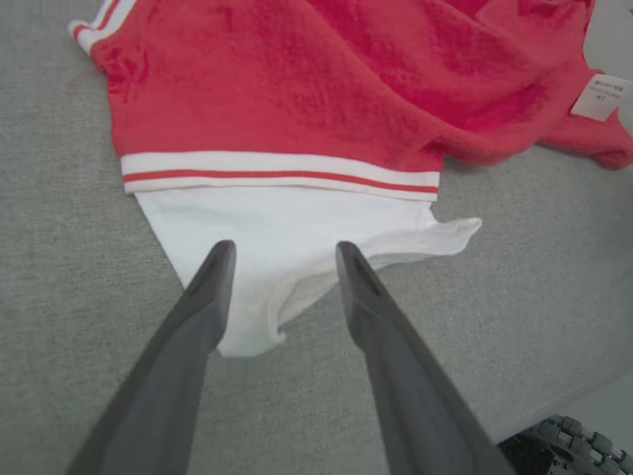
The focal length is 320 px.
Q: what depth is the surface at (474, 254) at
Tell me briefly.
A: The z-distance from the camera to the surface at (474, 254) is 19.3 cm.
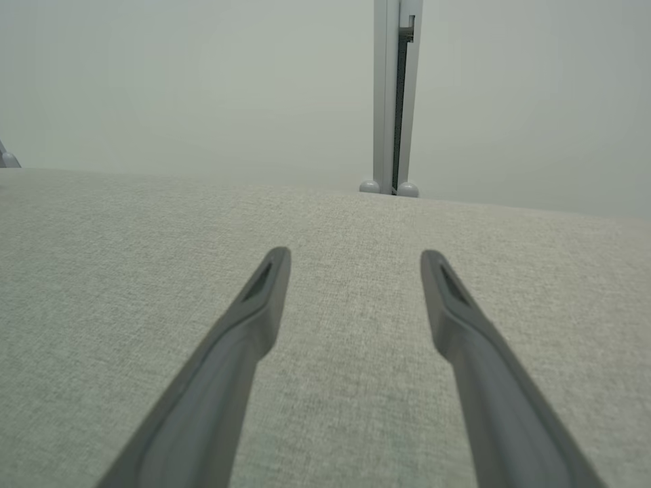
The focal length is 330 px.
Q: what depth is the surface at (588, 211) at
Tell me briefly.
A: The z-distance from the camera to the surface at (588, 211) is 49.1 cm.
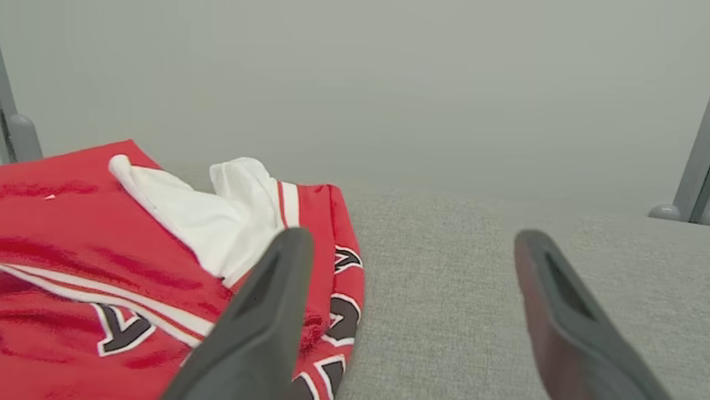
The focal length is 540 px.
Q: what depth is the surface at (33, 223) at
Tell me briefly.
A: The z-distance from the camera to the surface at (33, 223) is 28.3 cm.
